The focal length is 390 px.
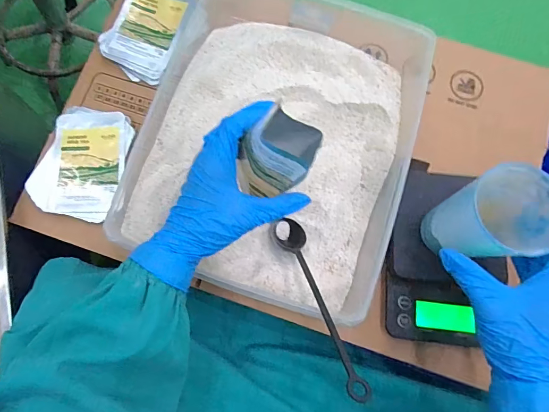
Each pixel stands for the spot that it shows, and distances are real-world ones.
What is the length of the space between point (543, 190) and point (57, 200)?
0.505 metres

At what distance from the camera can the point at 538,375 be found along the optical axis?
0.342m

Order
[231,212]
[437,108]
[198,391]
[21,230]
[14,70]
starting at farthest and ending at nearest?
[14,70], [437,108], [21,230], [198,391], [231,212]

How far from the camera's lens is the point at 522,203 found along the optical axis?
0.403 m

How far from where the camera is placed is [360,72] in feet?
1.725

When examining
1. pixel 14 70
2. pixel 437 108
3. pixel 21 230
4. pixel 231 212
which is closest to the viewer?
pixel 231 212

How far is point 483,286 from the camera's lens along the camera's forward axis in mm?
363

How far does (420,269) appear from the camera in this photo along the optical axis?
0.464 metres

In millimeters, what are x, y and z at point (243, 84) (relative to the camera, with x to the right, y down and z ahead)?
(-42, -156, 499)

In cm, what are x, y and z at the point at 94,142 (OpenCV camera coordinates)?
(-22.8, -8.0, 46.6)

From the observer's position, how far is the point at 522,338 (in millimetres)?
347

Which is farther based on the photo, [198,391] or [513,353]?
[198,391]

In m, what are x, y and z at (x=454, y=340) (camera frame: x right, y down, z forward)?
(0.192, 0.146, 0.455)

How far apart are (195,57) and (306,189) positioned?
223 millimetres

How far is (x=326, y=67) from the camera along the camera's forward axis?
1.715 feet

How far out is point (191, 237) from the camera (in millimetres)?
322

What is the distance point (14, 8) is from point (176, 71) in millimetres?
660

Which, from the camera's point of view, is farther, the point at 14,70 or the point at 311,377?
the point at 14,70

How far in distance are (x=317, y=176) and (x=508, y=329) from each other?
0.769 feet

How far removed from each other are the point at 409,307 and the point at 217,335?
0.224 metres

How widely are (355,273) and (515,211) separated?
0.529 ft

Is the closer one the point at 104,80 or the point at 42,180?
the point at 42,180

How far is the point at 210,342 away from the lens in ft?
1.517
